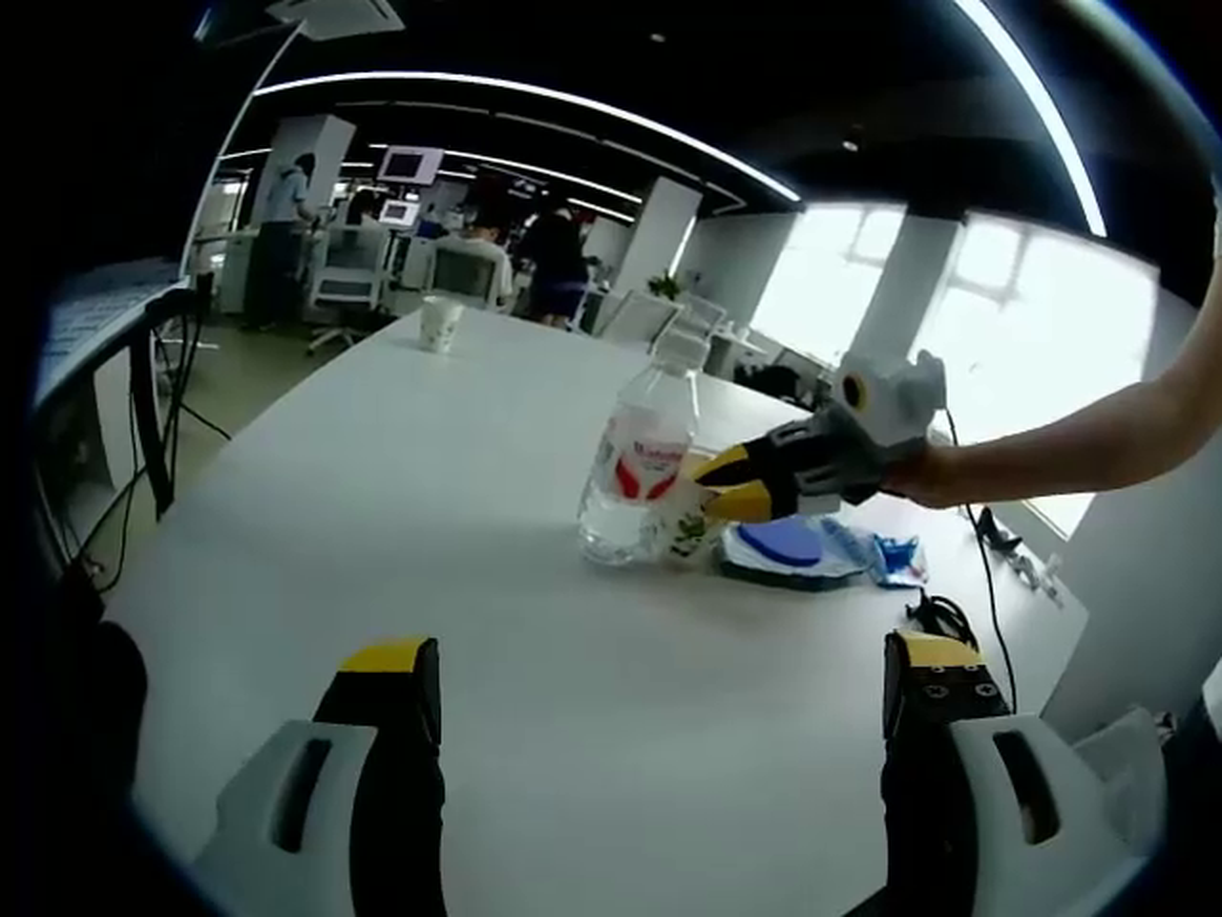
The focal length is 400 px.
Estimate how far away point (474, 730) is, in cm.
15.3
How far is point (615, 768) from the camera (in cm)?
16.2
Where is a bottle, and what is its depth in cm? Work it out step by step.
Location: (652, 428)
Edges: (604, 431), (680, 463)
Apparent size = √((680 - 604)² + (463 - 431)²) = 82 px
Physical size ≈ 5.5 cm
Depth = focal length × physical size / apparent size = 400 × 5.5 / 82 = 26.8 cm
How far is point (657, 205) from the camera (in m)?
4.72
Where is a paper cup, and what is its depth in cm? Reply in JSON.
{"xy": [440, 316], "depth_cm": 53.8}
